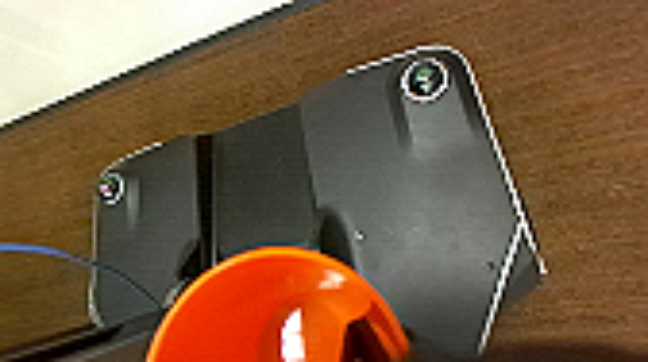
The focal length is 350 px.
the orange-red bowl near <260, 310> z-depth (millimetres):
134
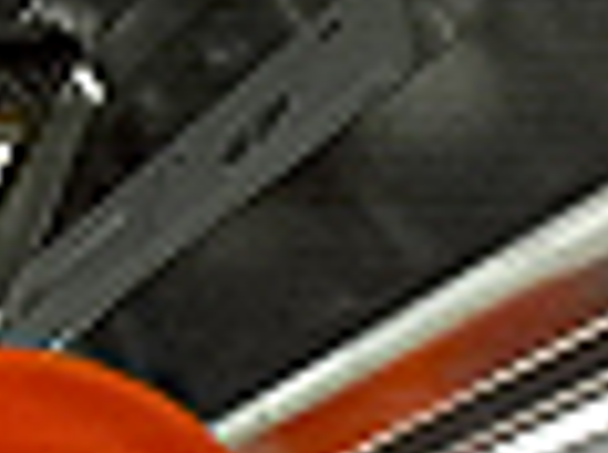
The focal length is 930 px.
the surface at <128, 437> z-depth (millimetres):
124
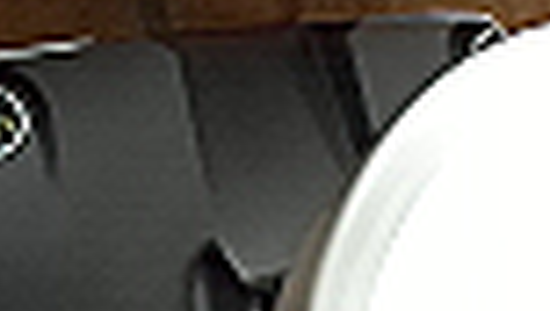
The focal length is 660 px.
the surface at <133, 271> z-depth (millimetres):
523
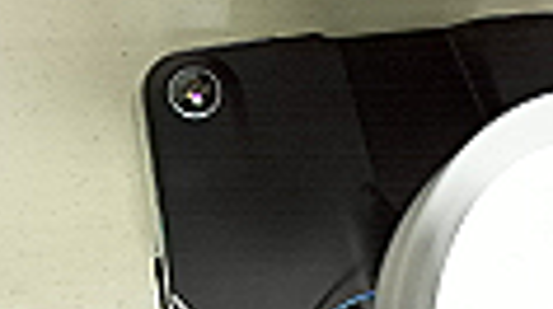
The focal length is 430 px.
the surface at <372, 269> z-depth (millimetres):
428
